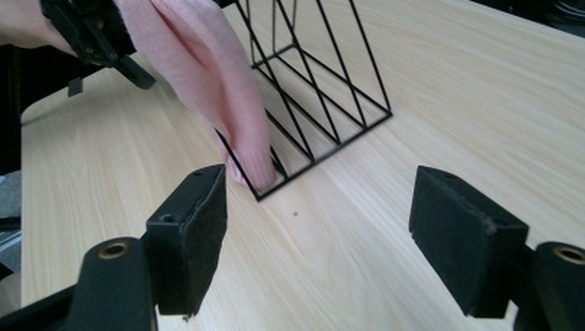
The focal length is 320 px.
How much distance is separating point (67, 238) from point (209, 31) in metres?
0.256

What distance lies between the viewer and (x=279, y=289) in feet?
0.792

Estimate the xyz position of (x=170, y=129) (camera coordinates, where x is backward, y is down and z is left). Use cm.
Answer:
(-37.6, -4.3, 14.7)

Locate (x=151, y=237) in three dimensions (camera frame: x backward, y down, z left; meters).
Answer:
(-0.068, 0.016, 0.031)

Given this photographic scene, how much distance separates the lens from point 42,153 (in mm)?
400

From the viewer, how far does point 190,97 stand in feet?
0.739

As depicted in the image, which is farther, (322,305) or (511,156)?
(511,156)

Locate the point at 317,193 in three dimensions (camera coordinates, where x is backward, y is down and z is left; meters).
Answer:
(-0.285, 0.025, -0.022)

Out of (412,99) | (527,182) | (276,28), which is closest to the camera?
(527,182)

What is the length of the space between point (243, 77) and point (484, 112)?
0.762ft

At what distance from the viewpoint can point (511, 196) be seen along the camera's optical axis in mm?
250

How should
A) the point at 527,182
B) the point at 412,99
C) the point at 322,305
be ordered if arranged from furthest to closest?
the point at 412,99, the point at 527,182, the point at 322,305

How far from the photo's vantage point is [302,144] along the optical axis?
32.4 centimetres

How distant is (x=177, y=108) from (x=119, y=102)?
10.2 cm

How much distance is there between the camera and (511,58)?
0.339 m

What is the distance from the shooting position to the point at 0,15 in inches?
13.08

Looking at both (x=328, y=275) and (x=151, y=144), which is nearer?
(x=328, y=275)

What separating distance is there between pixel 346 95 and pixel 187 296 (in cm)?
31.3

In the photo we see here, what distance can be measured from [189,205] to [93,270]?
0.023m

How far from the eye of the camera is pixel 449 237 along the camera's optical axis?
83 millimetres

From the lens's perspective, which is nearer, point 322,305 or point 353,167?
point 322,305

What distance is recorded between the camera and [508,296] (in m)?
0.072

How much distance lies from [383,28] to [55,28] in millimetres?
378
